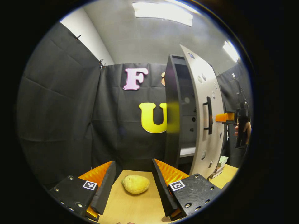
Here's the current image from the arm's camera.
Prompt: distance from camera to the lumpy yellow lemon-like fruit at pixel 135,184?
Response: 0.431 meters.

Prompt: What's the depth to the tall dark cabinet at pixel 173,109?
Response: 0.577 meters.

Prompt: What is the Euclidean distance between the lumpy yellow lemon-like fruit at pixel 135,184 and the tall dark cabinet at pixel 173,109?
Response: 0.555 meters.

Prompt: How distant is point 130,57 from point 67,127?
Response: 2.653 meters.

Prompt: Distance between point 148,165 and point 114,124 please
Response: 0.567 meters.

